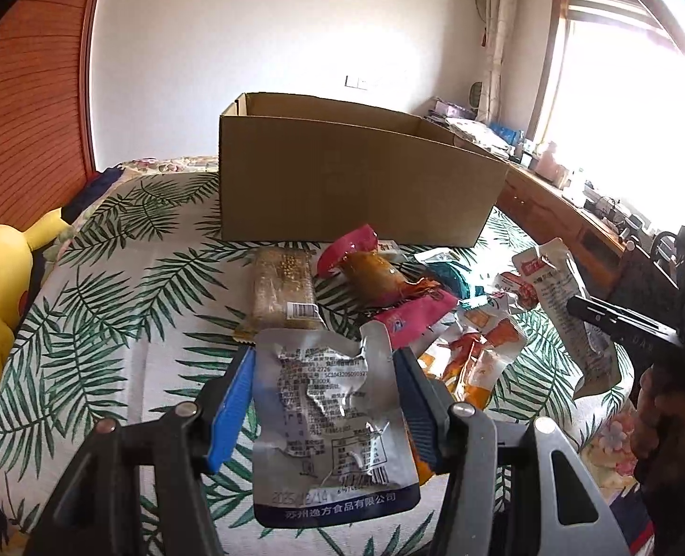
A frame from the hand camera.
(1) How far off is pixel (494, 258) from whoever took this picture?
Solution: About 35.1 cm.
(2) Tell me how much more distant pixel (538, 82) is than pixel (462, 220).
Solution: About 94.9 cm.
(3) At what distance from the camera does pixel (432, 232) appear?
Solution: About 31.8 cm.
(4) From the camera, how far is pixel (491, 104)?
Solution: About 160.6 cm.
(5) Am I right that pixel (214, 112) is closer to the camera than pixel (229, 308), or not?
Solution: Nope.
(6) How far are pixel (494, 258) and pixel (538, 82) from each other?
Solution: About 193.1 cm.
(7) How far does pixel (229, 308) sit from pixel (214, 112)?
Solution: About 194.8 cm.
